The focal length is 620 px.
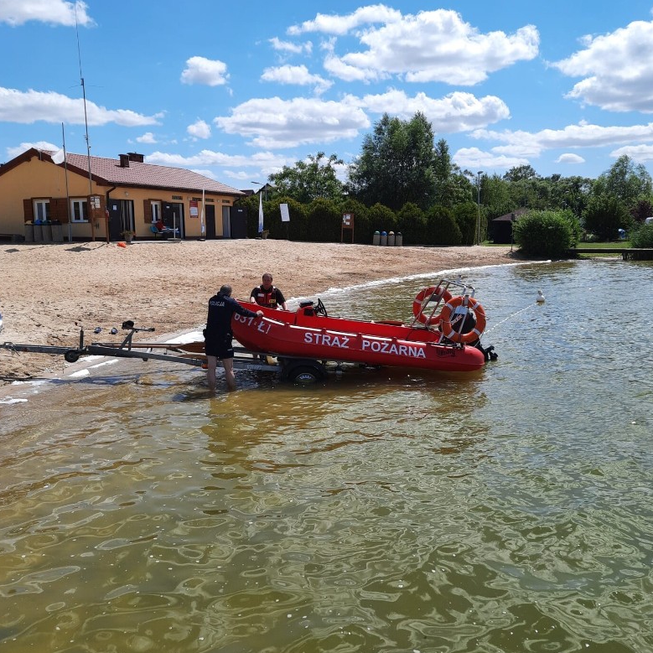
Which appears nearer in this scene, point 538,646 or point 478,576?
point 538,646

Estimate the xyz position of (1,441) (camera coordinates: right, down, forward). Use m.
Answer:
(-3.78, 1.33, 7.23)

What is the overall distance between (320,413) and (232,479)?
246 centimetres

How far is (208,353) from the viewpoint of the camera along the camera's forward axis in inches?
368

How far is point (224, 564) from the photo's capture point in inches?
188

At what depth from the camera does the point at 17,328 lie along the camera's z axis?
463 inches

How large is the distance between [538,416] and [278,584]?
528cm

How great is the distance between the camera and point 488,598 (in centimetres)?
444

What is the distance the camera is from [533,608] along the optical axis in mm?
4337

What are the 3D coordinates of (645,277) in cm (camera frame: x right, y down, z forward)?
(1461, -223, 2853)

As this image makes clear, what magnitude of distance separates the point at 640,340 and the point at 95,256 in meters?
17.0

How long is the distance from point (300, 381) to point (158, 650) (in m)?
6.35

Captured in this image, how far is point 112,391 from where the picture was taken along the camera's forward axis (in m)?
9.50

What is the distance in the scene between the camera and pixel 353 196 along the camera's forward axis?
5957 centimetres

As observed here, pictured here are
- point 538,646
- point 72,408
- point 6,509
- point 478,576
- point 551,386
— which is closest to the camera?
point 538,646

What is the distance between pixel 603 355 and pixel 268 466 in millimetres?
8509

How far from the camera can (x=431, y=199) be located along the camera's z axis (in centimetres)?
5654

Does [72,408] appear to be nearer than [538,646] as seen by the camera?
No

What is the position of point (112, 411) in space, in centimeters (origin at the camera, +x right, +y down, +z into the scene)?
(-292, 115, 849)

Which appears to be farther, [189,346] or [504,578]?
[189,346]

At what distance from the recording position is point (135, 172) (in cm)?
3118

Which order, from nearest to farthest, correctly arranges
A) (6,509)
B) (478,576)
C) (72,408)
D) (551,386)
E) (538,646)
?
(538,646) < (478,576) < (6,509) < (72,408) < (551,386)

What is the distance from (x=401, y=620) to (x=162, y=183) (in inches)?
1154
